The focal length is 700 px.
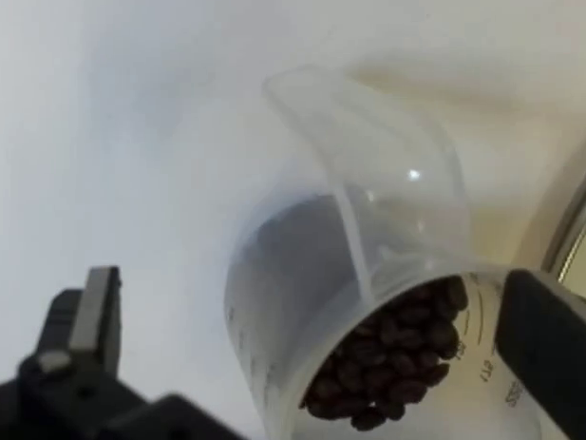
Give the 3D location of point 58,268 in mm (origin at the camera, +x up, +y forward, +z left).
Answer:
(-17, 231, 81)

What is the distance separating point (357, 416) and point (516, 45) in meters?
0.135

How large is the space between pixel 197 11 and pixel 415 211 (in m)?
0.102

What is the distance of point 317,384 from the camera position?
8.90 inches

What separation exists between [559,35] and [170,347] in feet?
0.570

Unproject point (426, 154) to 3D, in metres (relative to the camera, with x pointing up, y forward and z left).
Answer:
(0.023, 0.253, -0.045)

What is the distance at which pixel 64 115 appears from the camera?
21.4cm

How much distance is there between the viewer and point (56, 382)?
0.107 m

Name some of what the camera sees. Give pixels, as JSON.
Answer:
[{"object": "jug", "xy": [261, 326]}]

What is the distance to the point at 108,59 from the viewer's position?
0.697ft

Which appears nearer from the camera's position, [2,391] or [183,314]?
[2,391]

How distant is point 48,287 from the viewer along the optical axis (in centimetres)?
23.2

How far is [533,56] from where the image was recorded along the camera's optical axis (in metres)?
0.255

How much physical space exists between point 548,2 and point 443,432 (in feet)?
0.571

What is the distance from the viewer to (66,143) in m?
0.217

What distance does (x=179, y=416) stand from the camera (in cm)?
9.5

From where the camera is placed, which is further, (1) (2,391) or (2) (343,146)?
(2) (343,146)

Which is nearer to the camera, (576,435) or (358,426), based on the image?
(576,435)
